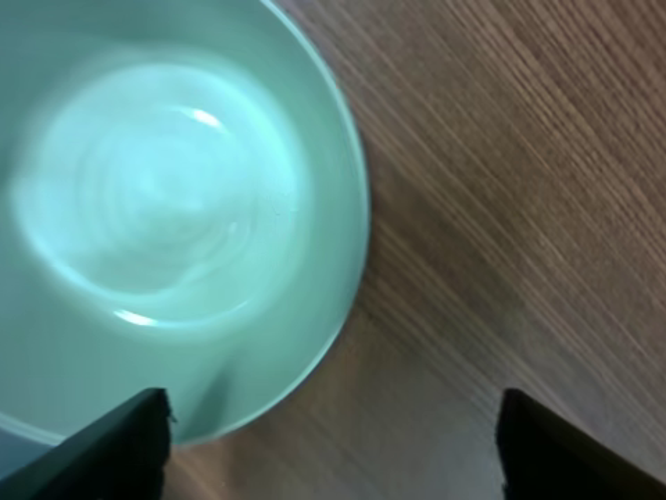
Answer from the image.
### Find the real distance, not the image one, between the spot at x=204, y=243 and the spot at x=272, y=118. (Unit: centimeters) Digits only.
4.8

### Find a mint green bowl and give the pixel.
x=129, y=209

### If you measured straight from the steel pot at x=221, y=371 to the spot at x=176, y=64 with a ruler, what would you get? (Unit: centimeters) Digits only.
Not in this picture.

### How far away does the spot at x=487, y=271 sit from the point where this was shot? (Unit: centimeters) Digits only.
16.0

